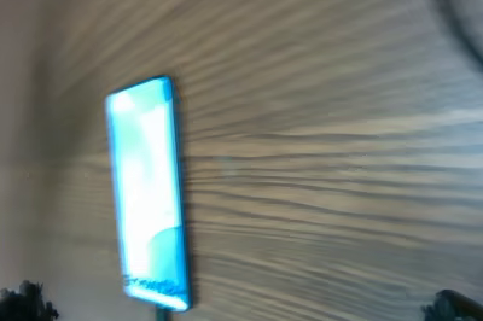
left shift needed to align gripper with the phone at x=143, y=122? Yes
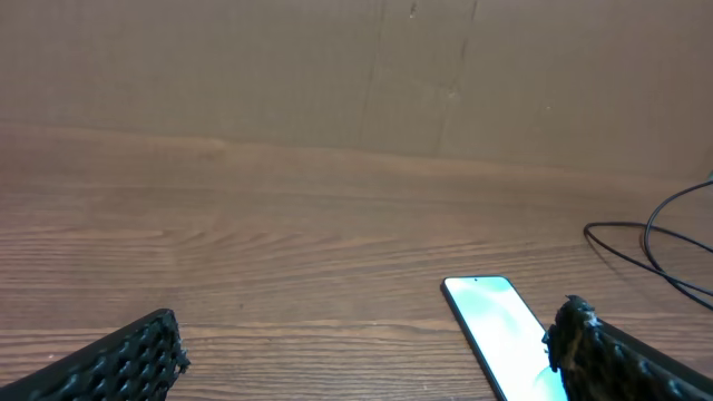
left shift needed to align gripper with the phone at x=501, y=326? No
